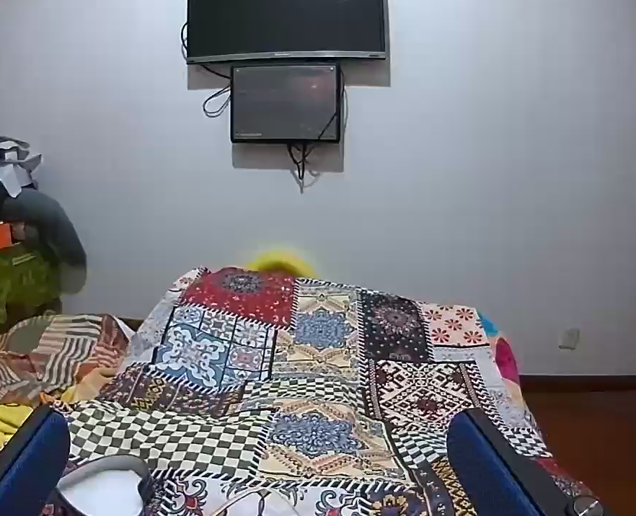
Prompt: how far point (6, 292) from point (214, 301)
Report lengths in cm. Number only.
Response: 108.4

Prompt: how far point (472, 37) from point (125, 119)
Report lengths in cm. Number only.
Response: 138.8

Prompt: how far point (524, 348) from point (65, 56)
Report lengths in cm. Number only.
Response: 231.4

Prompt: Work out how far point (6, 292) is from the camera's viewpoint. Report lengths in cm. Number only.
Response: 139.8

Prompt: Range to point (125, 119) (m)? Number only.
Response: 1.619

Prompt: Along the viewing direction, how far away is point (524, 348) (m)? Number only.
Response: 1.711

